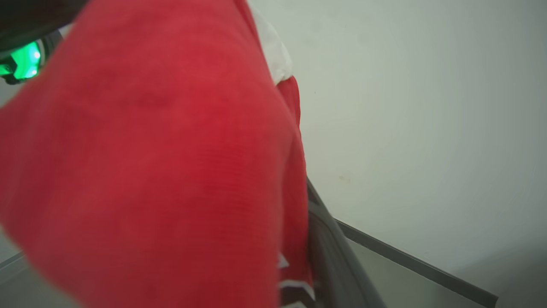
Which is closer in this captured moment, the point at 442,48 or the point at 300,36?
the point at 442,48

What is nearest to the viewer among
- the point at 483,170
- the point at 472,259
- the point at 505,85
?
the point at 505,85

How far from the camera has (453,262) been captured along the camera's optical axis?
1.468 feet

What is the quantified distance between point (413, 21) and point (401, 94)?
115 mm

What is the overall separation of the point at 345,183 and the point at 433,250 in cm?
24.8

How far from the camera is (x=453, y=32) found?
295mm

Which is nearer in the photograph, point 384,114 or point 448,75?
point 448,75

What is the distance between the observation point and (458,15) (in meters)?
0.283

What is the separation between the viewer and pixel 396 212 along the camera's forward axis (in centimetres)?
48.8

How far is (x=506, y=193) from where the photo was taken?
1.096ft

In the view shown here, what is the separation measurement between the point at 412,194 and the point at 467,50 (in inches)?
10.87

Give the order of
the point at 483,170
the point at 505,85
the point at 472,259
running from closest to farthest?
the point at 505,85, the point at 483,170, the point at 472,259

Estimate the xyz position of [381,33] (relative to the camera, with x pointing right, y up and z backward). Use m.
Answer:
(0.187, 0.240, -0.356)

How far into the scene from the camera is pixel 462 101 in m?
0.324

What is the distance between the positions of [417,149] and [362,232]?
0.283m

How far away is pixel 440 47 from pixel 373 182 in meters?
0.286

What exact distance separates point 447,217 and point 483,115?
0.212 m

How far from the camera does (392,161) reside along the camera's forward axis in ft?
1.454

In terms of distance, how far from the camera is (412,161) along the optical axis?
0.416 m

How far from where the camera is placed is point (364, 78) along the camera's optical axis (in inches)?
16.02

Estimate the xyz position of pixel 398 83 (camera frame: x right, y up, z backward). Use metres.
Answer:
(0.226, 0.158, -0.372)

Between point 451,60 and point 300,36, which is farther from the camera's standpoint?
point 300,36

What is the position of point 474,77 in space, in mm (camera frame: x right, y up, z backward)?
(303, 142, -302)
